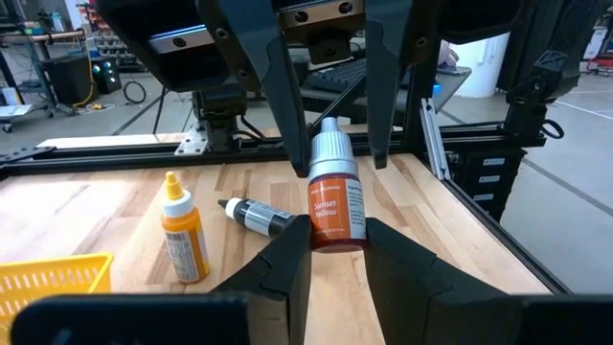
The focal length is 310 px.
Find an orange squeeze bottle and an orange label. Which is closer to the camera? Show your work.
Orange squeeze bottle: pixel (182, 228), depth ≈ 28.7 cm
Orange label: pixel (334, 195), depth ≈ 9.7 cm
Compare the depths: 9.7 < 28.7
Answer: orange label
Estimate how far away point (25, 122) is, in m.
3.288
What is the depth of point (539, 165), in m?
2.263
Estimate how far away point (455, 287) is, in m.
0.060
